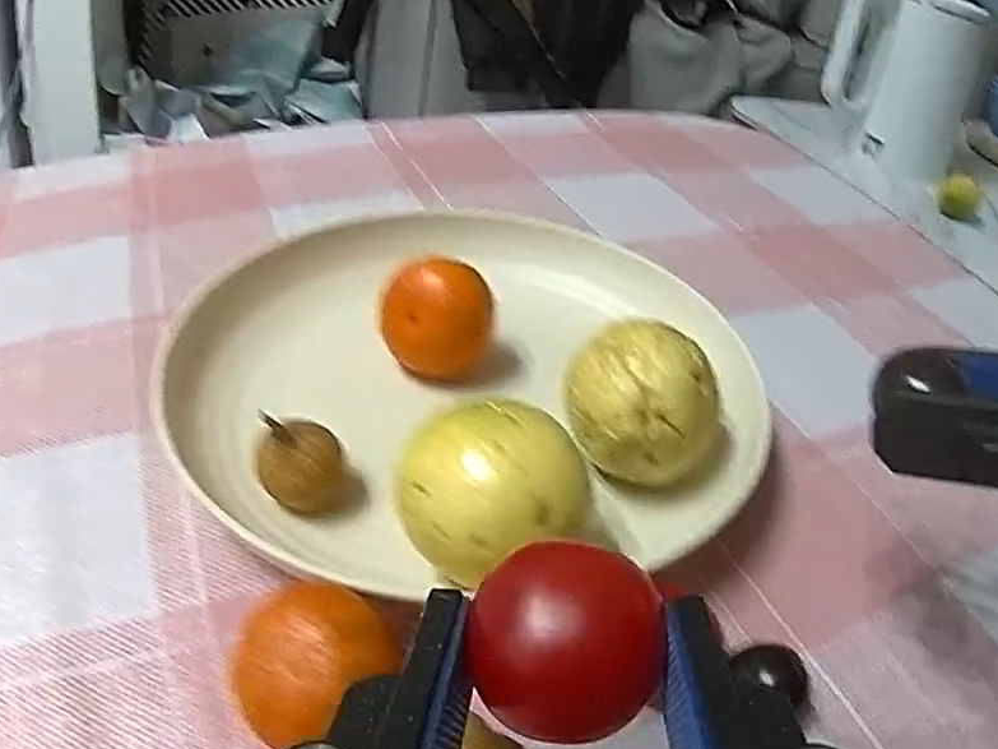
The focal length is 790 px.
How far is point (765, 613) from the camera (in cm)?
21.8
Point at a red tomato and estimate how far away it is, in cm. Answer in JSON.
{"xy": [565, 641], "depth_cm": 10.6}
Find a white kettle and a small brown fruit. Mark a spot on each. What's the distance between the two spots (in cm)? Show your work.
White kettle: at (906, 73), depth ≈ 78.4 cm
Small brown fruit: at (301, 465), depth ≈ 20.7 cm
Difference across the image ≈ 61.4 cm
Depth difference = 78.4 - 20.7 = 57.7 cm
Distance = √(difference across the image² + depth difference²) = √(61.4² + 57.7²) = 84.3 cm
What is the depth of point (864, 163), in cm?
83.9
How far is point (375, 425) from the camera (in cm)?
25.2
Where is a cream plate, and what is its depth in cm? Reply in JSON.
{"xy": [244, 328], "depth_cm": 27.0}
